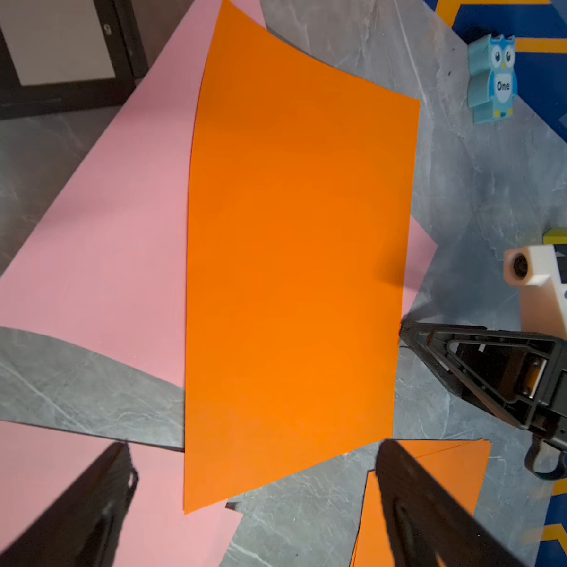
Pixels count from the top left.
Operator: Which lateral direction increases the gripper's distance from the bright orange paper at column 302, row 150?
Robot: Left.
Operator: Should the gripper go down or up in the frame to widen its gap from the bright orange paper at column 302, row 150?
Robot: Down.
